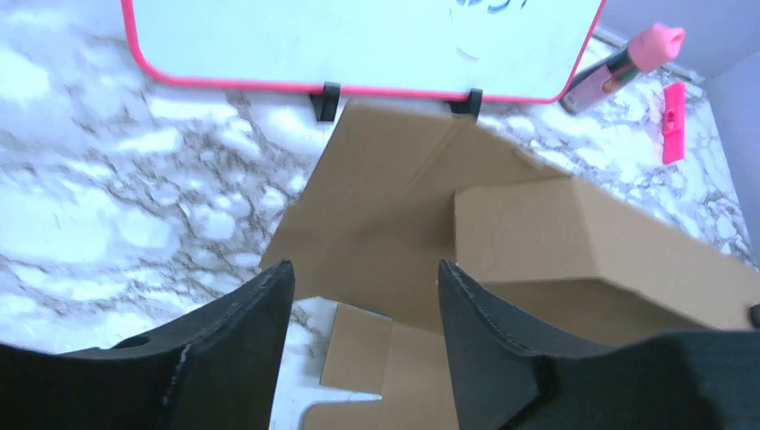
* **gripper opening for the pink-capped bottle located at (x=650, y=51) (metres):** 0.04
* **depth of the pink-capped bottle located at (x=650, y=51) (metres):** 0.40
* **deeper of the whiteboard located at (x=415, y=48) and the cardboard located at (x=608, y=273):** whiteboard
